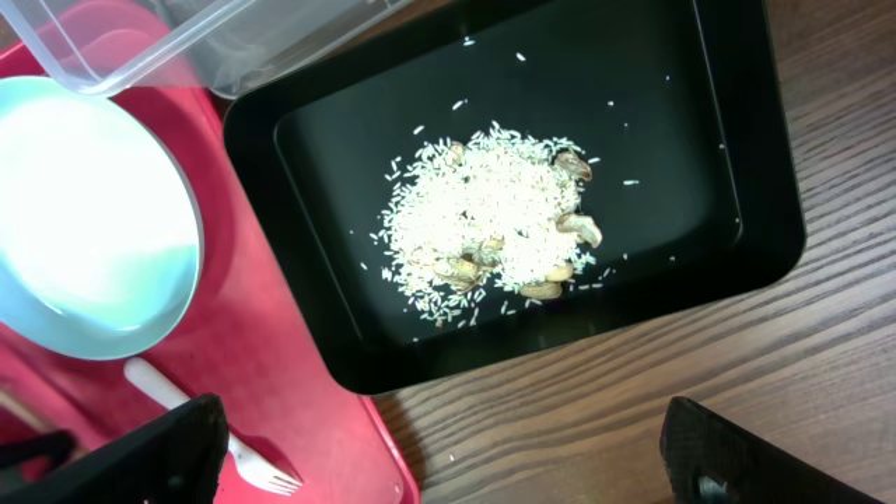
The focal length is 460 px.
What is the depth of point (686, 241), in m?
0.269
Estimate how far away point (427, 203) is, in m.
0.277
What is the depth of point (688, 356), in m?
0.290
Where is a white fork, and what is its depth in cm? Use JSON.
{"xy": [256, 469], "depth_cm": 33.9}
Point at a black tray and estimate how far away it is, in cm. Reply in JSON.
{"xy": [318, 128], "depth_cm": 27.3}
